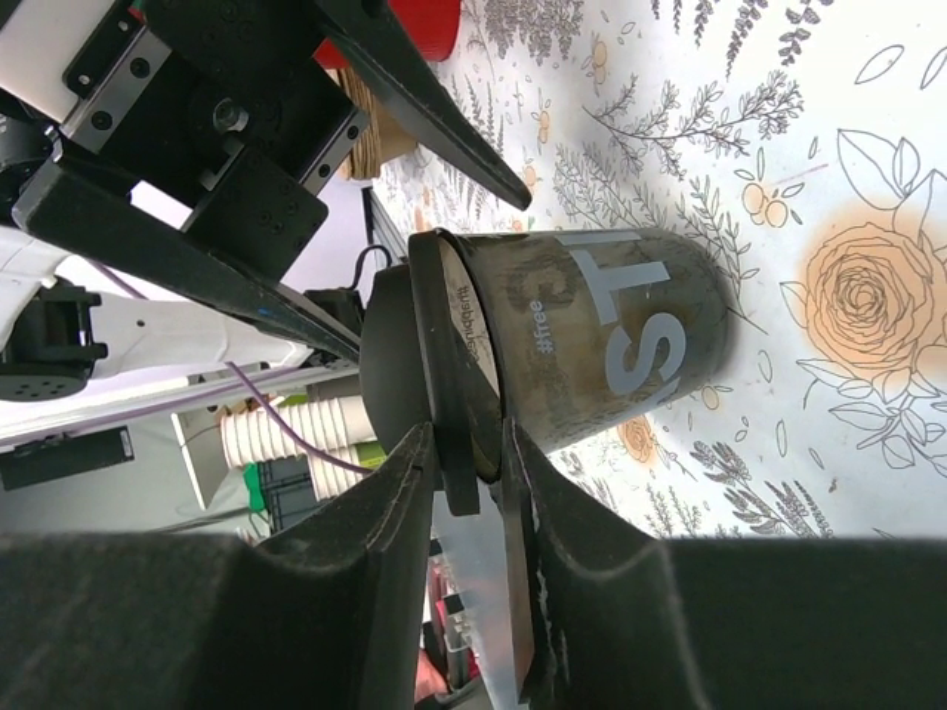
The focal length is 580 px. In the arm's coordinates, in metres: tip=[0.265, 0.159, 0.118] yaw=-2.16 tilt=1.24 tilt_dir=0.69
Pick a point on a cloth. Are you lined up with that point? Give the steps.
Cloth: at (761, 129)
Spot straight below the gripper: (468, 436)
Error right in the image ≈ -0.036 m (measured parallel to the ground, though from here the point appears right of the landing spot)
Error up in the image ≈ 0.060 m
Image right, in the arm's axes = (cos(yaw), sin(yaw)) = (cos(-2.16), sin(-2.16)) = (-0.556, -0.831)
Image up, in the arm's axes = (-sin(yaw), cos(yaw)) = (0.831, -0.556)
Move = error right * image right + error up * image up = -0.036 * (-0.556, -0.831) + 0.060 * (0.831, -0.556) = (0.070, -0.003) m
New position = tip + move = (0.265, 0.159) + (0.070, -0.003) = (0.335, 0.156) m
Length of the move = sqrt(0.070^2 + (-0.003)^2) = 0.070 m
Lined up (within 0.02 m)? 0.070 >= 0.02, so no
